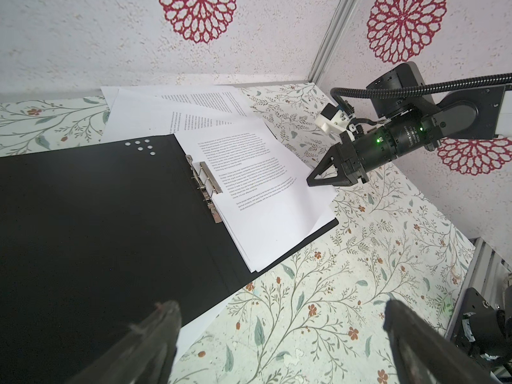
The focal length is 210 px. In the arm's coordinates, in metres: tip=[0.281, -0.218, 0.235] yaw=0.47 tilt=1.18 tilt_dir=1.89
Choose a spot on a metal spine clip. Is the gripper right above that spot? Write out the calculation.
Metal spine clip: pixel (188, 156)
Going straight down, the gripper lands at: (220, 355)
Error right in the picture ≈ -0.112 m
Error up in the picture ≈ 0.285 m
Picture right, in the arm's axes = (cos(yaw), sin(yaw)) = (cos(0.47), sin(0.47)) = (0.892, 0.453)
Picture up, in the arm's axes = (-sin(yaw), cos(yaw)) = (-0.453, 0.892)
Move = error right · picture right + error up · picture up = -0.112 · (0.892, 0.453) + 0.285 · (-0.453, 0.892) = (-0.229, 0.203) m
Target = tip + move = (0.281, -0.218) + (-0.229, 0.203) = (0.052, -0.015) m
Length of the move = √((-0.229)² + 0.203²) = 0.306 m
Lined up (within 0.02 m)? 0.306 ≥ 0.02, so no
